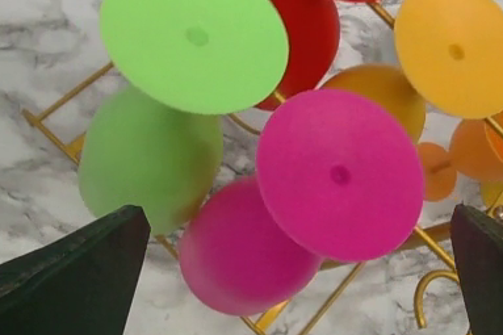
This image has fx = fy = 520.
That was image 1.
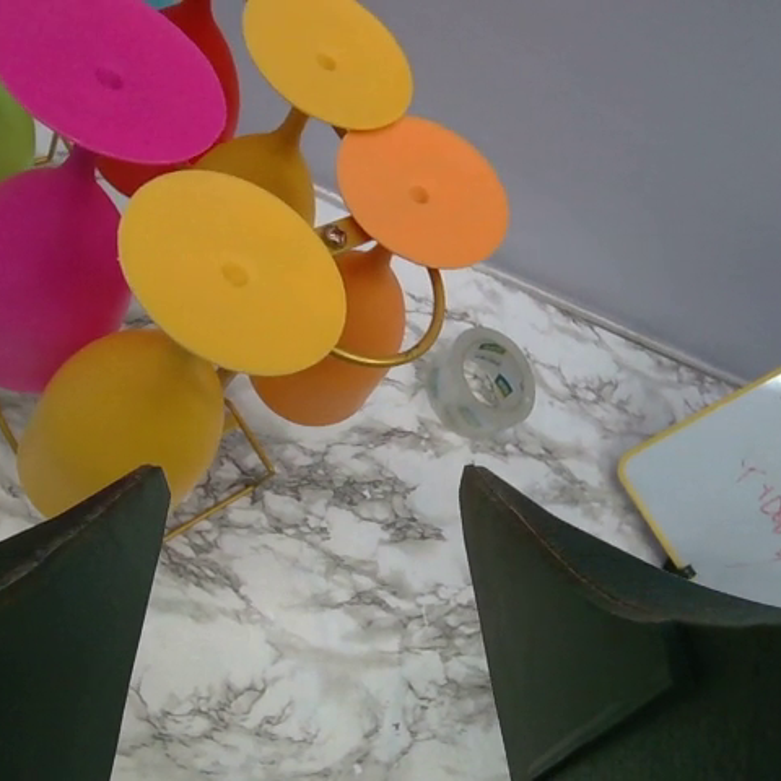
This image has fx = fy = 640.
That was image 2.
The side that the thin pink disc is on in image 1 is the right.
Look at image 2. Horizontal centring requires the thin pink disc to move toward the right.
